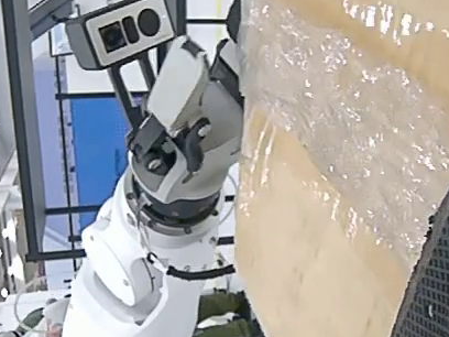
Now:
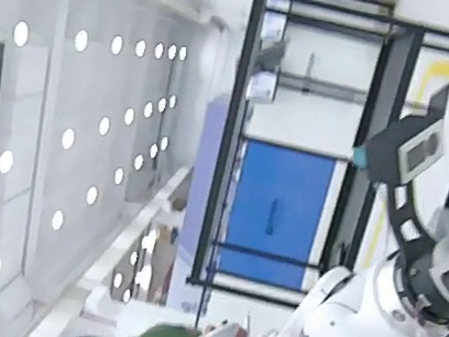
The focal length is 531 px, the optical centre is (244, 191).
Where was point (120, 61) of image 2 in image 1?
out of view
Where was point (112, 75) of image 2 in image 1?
out of view
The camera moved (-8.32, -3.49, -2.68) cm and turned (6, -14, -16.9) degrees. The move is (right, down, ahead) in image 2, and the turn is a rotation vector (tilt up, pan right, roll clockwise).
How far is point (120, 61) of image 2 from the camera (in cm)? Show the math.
Same point in image 1: out of view, so can't triangulate
Estimated depth ≈ 653.5 cm
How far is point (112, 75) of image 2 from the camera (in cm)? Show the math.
Same point in image 1: out of view, so can't triangulate
Estimated depth ≈ 643.7 cm
